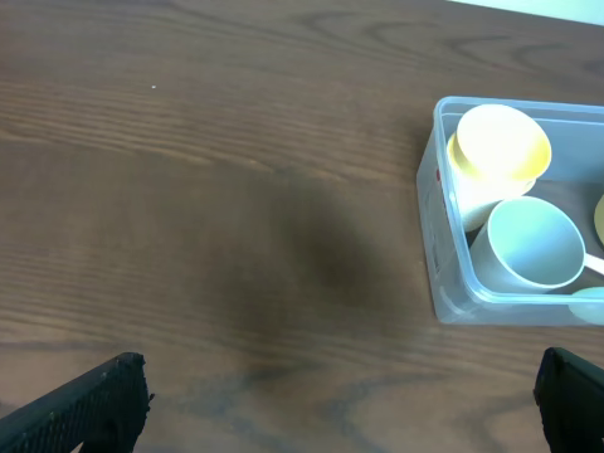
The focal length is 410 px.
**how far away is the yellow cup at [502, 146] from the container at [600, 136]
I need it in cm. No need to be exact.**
About 14 centimeters, straight-line.

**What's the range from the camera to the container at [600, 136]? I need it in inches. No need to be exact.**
Roughly 16 inches from the viewpoint.

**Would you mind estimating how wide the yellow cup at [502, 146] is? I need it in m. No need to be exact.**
Close to 0.08 meters.

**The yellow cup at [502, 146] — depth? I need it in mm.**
333 millimeters from the camera.

